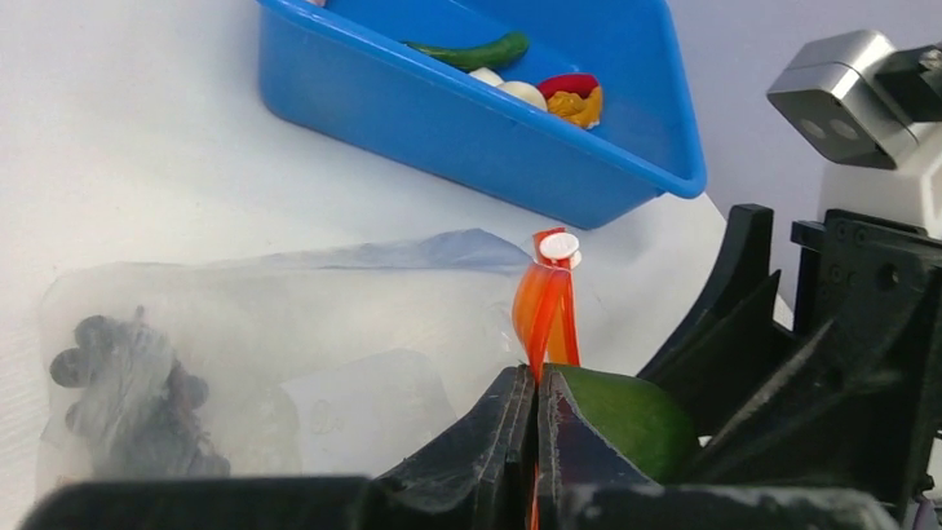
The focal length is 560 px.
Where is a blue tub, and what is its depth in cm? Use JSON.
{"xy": [348, 83], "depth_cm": 38.4}
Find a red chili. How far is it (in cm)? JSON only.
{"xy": [573, 83], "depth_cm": 61.9}
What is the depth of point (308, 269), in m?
0.384
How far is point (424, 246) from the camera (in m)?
0.451
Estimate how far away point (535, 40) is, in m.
0.652
